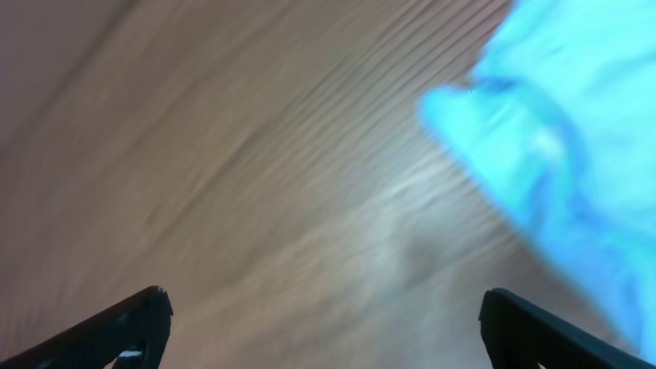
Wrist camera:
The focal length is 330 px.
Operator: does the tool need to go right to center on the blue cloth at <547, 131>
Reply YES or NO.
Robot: YES.
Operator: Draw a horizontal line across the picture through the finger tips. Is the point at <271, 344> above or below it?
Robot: Below.
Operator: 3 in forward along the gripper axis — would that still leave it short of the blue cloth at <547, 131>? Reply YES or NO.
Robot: YES.
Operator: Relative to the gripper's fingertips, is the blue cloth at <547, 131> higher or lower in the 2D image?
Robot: Higher.
